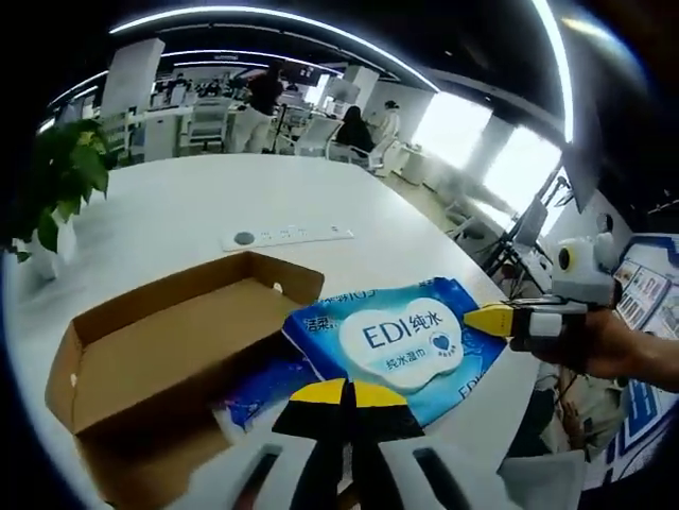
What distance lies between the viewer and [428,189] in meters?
4.00

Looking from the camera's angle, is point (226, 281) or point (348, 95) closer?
point (226, 281)

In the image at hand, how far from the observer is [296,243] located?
1.399 feet

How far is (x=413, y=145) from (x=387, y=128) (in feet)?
4.76

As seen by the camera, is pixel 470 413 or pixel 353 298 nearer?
pixel 353 298

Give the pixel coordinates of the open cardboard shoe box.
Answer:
[159,336]

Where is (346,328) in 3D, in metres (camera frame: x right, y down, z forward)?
(-0.002, 0.034, 0.140)

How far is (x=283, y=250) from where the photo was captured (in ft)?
1.31

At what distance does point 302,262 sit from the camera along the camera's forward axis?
0.39 metres

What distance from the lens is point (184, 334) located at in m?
0.17

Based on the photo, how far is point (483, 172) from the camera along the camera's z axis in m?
3.28

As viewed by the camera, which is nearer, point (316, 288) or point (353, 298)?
point (353, 298)

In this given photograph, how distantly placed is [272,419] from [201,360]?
77 mm

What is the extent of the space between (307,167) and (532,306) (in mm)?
842

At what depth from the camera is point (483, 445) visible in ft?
0.75

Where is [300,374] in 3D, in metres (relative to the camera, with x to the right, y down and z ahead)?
(-0.047, 0.095, 0.197)

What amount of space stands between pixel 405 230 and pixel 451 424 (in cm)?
53.9

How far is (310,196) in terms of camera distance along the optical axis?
0.60 m
